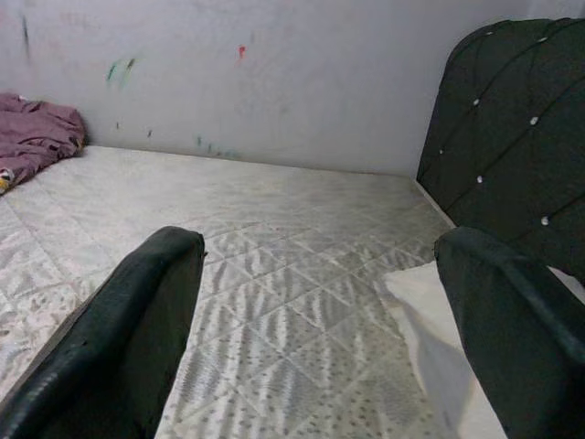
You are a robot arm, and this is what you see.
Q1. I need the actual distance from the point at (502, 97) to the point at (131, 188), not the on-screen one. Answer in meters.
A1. Approximately 1.004 m.

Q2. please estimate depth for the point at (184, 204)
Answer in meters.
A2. It's about 1.005 m away.

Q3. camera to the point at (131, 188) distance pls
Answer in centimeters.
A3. Roughly 105.6 cm.

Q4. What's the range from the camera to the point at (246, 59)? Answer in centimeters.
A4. Roughly 123.8 cm from the viewpoint.

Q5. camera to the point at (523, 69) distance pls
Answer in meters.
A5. 0.846 m.

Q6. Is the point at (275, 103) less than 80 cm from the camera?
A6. No

